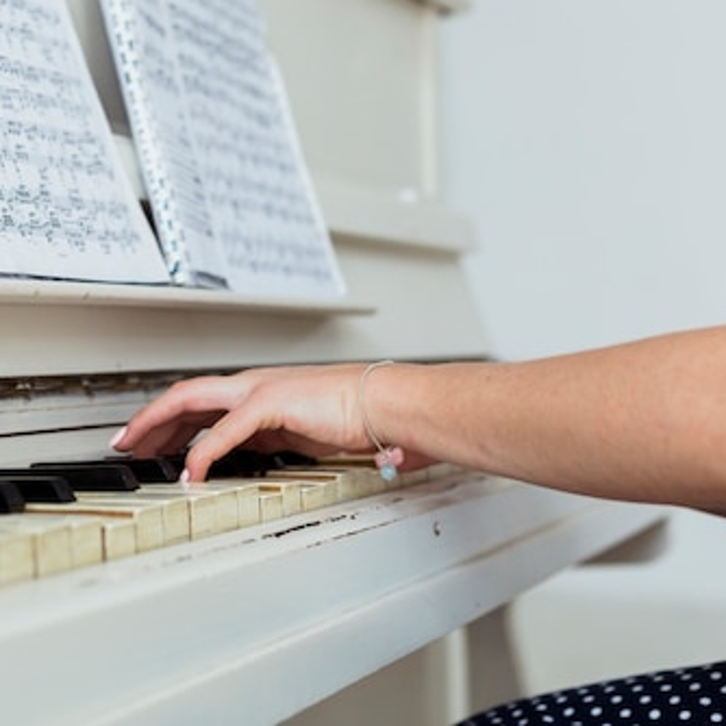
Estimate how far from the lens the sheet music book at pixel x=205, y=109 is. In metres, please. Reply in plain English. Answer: The distance from the camera to the sheet music book at pixel x=205, y=109 is 1.57 metres.
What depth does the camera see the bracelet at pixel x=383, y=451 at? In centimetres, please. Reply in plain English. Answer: The distance between the lens and the bracelet at pixel x=383, y=451 is 126 centimetres.
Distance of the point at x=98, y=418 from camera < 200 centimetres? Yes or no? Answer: Yes
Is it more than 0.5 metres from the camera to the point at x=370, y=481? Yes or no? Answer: Yes
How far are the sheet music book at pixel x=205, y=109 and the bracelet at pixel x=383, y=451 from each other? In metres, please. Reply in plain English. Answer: The Euclidean distance from the sheet music book at pixel x=205, y=109 to the bracelet at pixel x=383, y=451 measures 0.39 metres.
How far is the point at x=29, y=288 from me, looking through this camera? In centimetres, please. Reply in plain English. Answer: The depth of the point at x=29, y=288 is 125 centimetres.
